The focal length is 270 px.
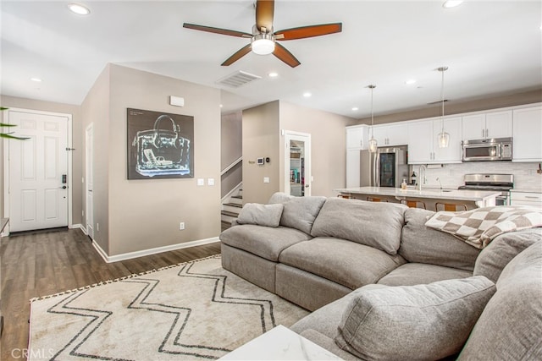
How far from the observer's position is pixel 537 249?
117 cm

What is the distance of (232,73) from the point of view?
4.03 metres

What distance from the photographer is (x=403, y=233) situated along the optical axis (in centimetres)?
239

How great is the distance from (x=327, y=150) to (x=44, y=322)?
19.0ft

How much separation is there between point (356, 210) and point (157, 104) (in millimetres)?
3215

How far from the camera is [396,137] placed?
6461 mm

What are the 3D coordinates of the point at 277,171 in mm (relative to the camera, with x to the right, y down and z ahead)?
(130, -191, 5578)

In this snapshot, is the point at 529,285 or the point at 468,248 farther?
the point at 468,248

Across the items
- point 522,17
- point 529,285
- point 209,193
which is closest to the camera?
point 529,285

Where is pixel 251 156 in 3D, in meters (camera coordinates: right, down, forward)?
(-0.45, -0.54, 6.21)

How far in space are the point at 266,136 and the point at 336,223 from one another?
3477 mm

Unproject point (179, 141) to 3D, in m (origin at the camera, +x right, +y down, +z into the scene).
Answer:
(-1.43, -0.61, 4.23)

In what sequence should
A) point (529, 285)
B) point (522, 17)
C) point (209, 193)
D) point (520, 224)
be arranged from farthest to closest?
point (209, 193) → point (522, 17) → point (520, 224) → point (529, 285)

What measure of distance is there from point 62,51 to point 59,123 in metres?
2.91

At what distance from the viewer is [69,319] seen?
224 cm

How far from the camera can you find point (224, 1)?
2.39m

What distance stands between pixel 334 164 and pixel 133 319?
18.2 feet

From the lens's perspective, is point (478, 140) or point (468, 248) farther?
point (478, 140)

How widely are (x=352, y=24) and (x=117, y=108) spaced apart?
312 centimetres

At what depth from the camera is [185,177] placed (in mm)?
4324

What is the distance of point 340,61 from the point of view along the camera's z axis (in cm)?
367

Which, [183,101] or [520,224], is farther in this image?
[183,101]

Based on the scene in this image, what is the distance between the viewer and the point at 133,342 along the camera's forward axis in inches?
76.1
